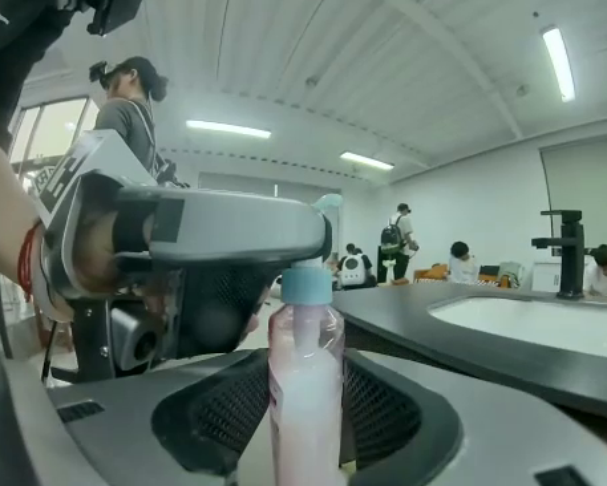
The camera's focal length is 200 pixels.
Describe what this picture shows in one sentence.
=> A gripper is close to a pump bottle in a bright room with a sink and several people in the background.
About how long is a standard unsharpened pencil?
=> A standard unsharpened pencil is about 19 centimetres long.
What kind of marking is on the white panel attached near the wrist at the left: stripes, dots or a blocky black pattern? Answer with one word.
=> Blocky
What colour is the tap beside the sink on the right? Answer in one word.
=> Black
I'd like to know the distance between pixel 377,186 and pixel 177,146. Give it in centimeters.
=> 481cm.
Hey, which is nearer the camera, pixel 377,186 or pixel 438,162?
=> Pixel 438,162.
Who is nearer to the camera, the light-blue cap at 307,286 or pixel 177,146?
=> The light-blue cap at 307,286.
